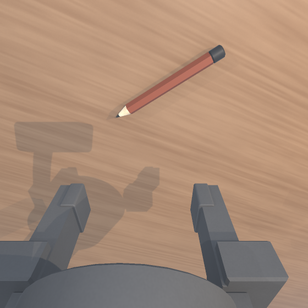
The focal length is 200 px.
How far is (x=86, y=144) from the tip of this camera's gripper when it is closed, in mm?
94

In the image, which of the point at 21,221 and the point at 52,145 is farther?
the point at 21,221

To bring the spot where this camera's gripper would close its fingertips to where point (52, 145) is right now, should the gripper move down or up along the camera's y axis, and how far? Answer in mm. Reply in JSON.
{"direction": "up", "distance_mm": 36}

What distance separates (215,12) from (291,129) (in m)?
0.13

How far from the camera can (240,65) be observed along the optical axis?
0.16m

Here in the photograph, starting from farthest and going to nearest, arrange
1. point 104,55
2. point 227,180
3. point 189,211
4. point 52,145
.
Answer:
point 189,211 > point 227,180 > point 52,145 > point 104,55

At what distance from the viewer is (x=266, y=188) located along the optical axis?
0.766 feet

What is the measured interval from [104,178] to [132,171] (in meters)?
0.03

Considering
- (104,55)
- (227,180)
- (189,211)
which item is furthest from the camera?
(189,211)

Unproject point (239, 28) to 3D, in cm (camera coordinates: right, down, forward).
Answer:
(6.2, -9.2, 14.7)

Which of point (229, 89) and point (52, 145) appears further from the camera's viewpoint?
point (52, 145)

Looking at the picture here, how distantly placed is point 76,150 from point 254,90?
0.568ft

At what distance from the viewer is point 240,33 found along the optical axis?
5.88 inches

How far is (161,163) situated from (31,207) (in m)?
0.17

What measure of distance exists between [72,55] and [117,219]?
0.19 m

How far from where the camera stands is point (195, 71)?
0.504 feet

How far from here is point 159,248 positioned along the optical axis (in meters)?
0.29

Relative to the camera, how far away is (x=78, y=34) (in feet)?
0.48

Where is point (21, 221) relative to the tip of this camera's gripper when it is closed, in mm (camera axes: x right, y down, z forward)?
(-156, 56, 120)

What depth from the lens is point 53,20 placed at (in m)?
0.14

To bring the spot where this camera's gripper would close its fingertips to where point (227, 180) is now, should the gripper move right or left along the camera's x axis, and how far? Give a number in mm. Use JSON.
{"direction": "right", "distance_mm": 92}

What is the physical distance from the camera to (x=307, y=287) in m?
0.37

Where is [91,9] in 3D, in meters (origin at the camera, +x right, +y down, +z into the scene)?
(-0.043, -0.100, 0.139)

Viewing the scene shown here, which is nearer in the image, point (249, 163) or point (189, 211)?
point (249, 163)

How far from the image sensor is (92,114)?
17.9 centimetres

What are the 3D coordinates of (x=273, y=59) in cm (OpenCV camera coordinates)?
(9.5, -7.5, 15.9)

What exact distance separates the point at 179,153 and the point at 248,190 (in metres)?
0.10
